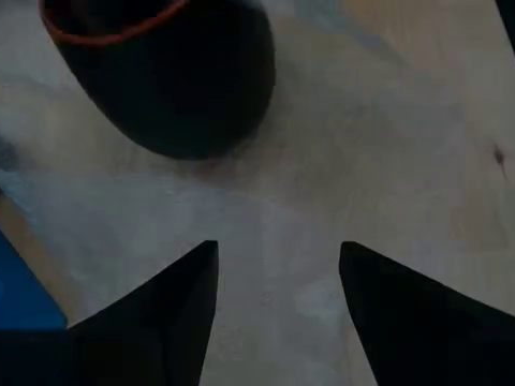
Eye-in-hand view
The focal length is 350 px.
Right now, the mug @ column 167, row 74 is 9.4 centimetres from the gripper tips.
